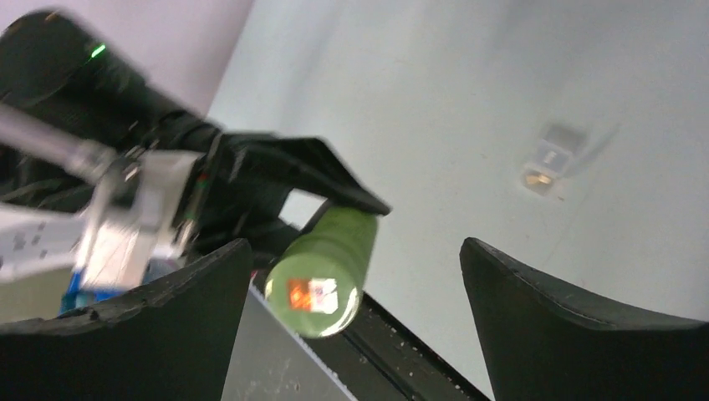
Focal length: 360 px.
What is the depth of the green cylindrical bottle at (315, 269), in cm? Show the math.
Physical span: about 4.4 cm
Endpoints: (279, 261), (364, 281)
Span in pixels = sqrt((364 - 279)^2 + (281 - 261)^2) = 87 px
Distance = focal length * physical span / span in pixels = 360 * 4.4 / 87 = 18.2 cm
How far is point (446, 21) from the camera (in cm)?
48.4
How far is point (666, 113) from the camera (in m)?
0.353
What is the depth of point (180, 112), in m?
0.249
